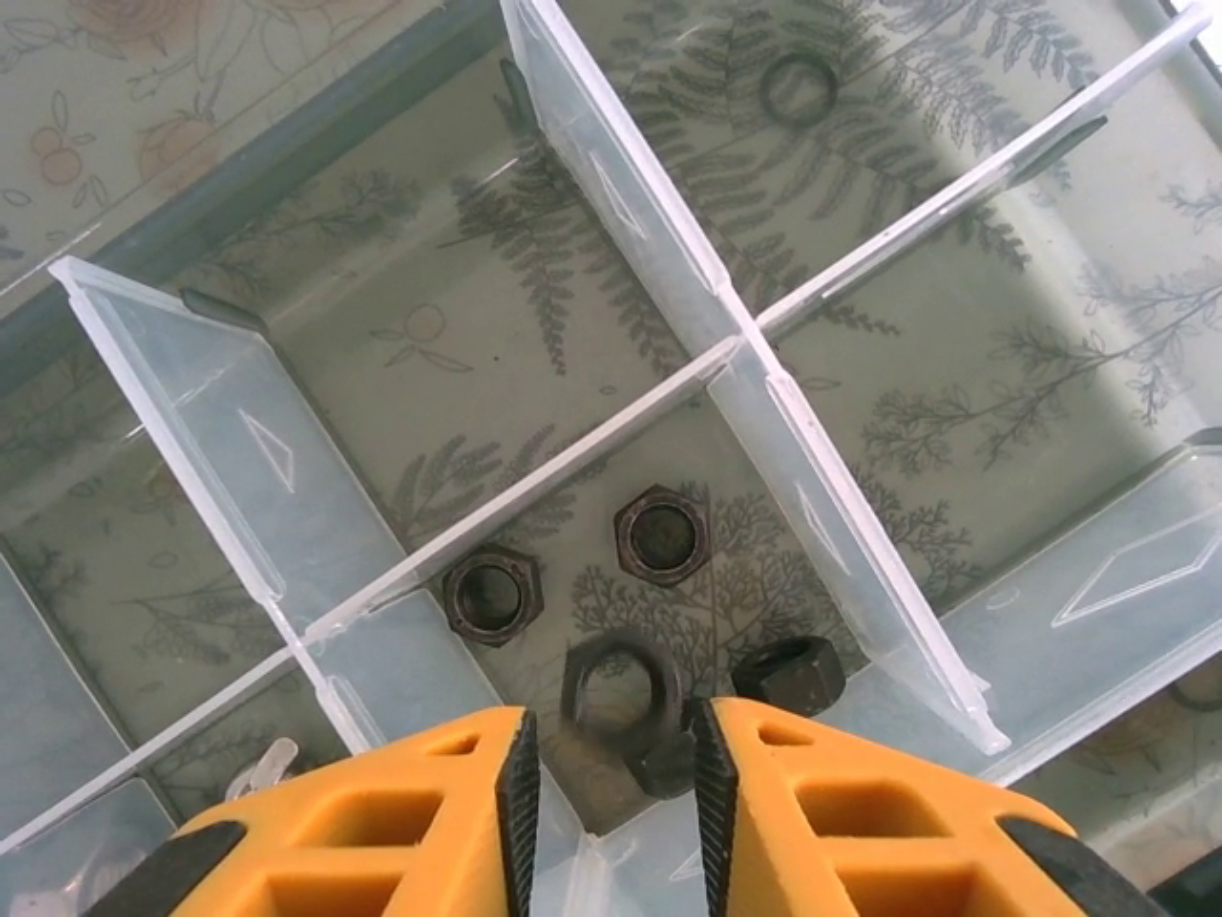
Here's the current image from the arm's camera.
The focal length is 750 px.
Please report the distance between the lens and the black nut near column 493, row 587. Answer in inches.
5.9
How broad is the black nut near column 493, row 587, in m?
0.019
